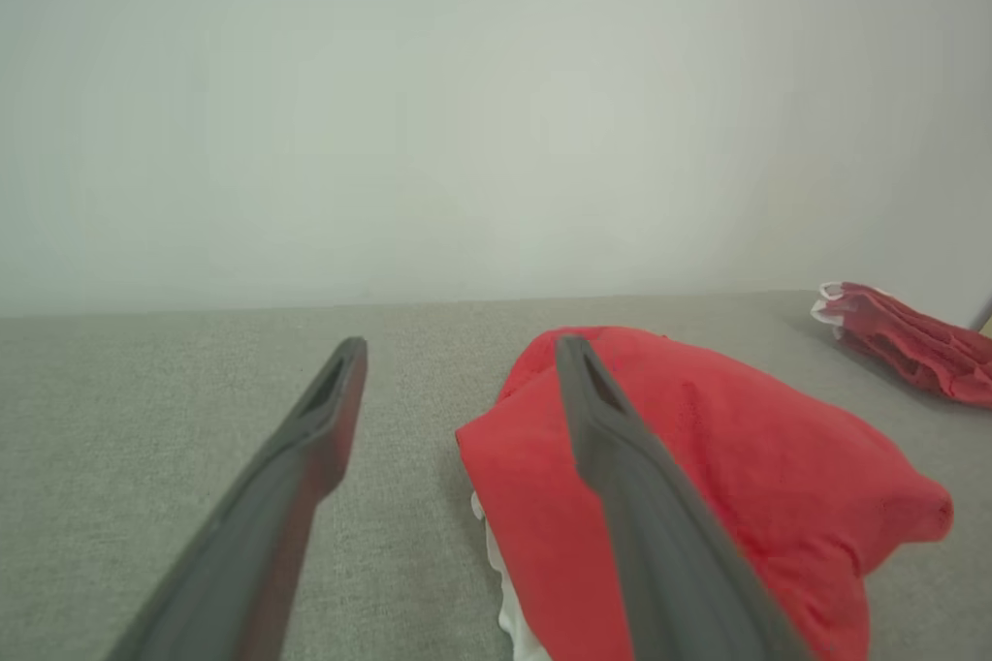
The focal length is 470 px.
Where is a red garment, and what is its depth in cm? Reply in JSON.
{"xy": [950, 361], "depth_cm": 34.1}
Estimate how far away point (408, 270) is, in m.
0.53
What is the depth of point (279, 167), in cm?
43.3
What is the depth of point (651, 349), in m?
0.24
